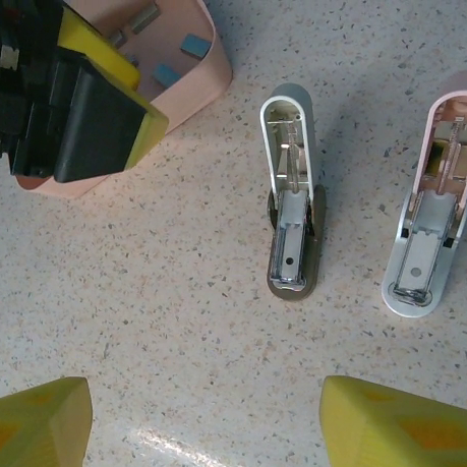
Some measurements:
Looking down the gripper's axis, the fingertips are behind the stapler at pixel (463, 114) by 9.0 centimetres.
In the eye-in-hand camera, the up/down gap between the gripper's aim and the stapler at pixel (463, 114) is 5.1 centimetres up.
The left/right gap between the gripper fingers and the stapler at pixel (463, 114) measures 9.9 centimetres to the right.
